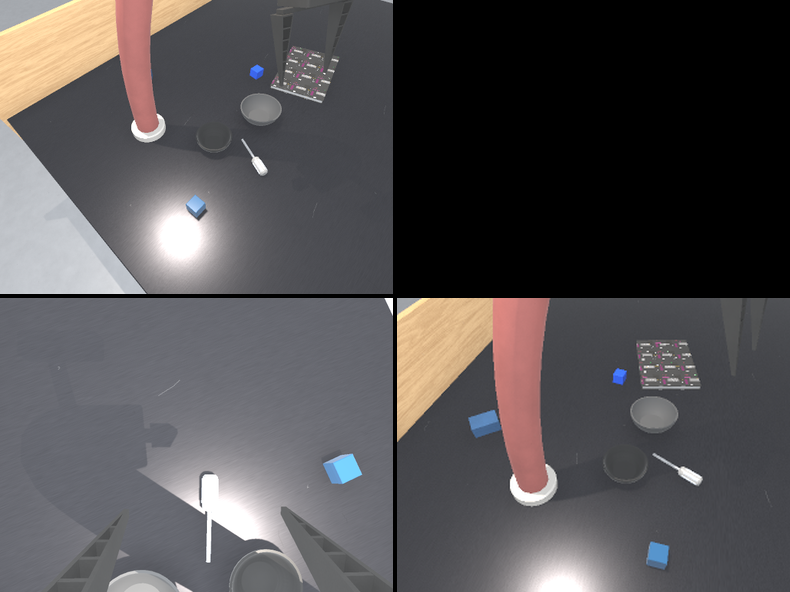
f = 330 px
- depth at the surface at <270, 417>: 44.6 centimeters
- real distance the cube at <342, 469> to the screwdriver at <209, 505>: 17.3 centimeters
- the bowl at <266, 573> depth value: 42.2 centimeters
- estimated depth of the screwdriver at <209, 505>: 40.7 centimeters
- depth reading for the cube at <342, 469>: 41.9 centimeters
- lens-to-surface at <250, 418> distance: 44.3 centimeters
